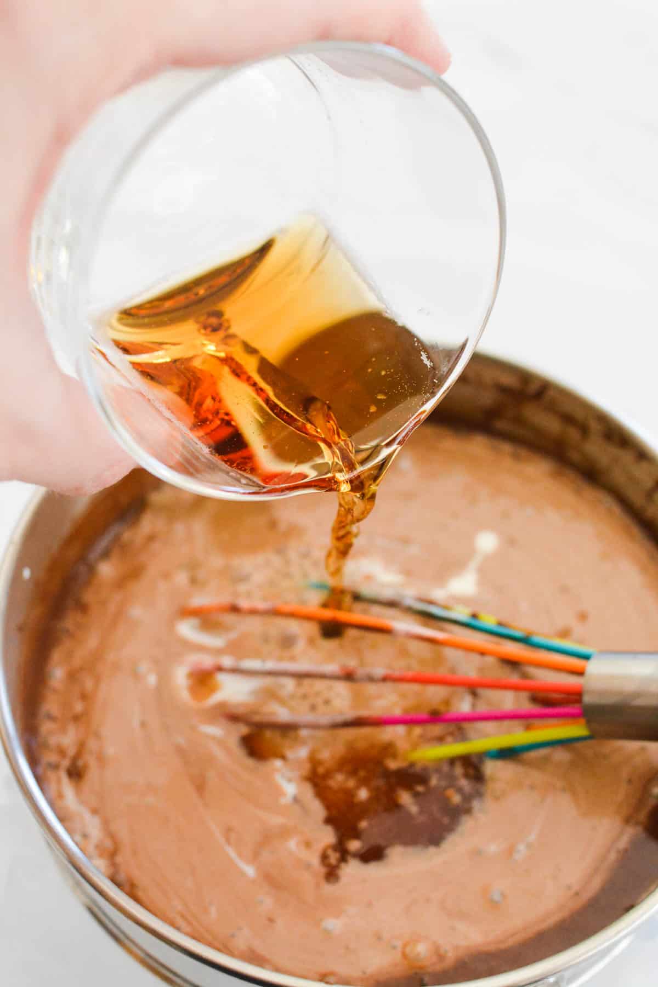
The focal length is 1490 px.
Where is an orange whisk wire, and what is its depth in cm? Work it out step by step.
Pixel: (392, 630)
Endpoints: (188, 606), (585, 665)
Size in pixels = sqrt((585 - 188)^2 + (665 - 606)^2) = 401 px
Physical size: about 9.5 cm
Depth = focal length * physical size / size in pixels = 1490 * 9.5 / 401 = 35.3 cm
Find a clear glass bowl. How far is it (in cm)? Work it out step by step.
Pixel: (251, 188)
Endpoints: (34, 287), (488, 145)
Size in pixels = sqrt((488 - 34)^2 + (287 - 145)^2) = 476 px
Physical size: about 9.2 cm
Depth = focal length * physical size / size in pixels = 1490 * 9.2 / 476 = 28.8 cm
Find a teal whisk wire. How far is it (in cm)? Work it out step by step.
Pixel: (468, 621)
Endpoints: (314, 579), (592, 654)
Size in pixels = sqrt((592 - 314)^2 + (654 - 579)^2) = 288 px
Physical size: about 6.8 cm
Depth = focal length * physical size / size in pixels = 1490 * 6.8 / 288 = 35.2 cm
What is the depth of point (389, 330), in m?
0.301
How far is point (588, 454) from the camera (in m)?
0.380
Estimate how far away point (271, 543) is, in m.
0.379
